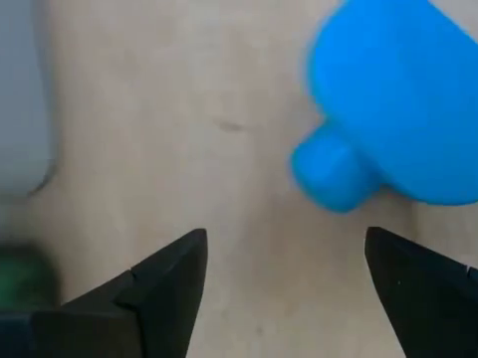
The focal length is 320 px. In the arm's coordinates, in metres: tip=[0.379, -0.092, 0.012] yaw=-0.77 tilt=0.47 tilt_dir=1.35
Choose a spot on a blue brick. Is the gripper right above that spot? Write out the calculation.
Blue brick: at (431, 109)
Spot straight below the gripper: (294, 232)
Error right in the picture ≈ 0.042 m
Error up in the picture ≈ 0.037 m
Picture right, in the arm's axes = (cos(yaw), sin(yaw)) = (cos(-0.77), sin(-0.77)) = (0.718, -0.696)
Picture up, in the arm's axes = (-sin(yaw), cos(yaw)) = (0.696, 0.718)
Move = error right · picture right + error up · picture up = 0.042 · (0.718, -0.696) + 0.037 · (0.696, 0.718) = (0.056, -0.003) m
Goal = tip + move = (0.379, -0.092) + (0.056, -0.003) = (0.435, -0.095) m
Distance to move = √(0.056² + (-0.003)²) = 0.056 m
Lined up (within 0.02 m)? 0.056 ≥ 0.02, so no
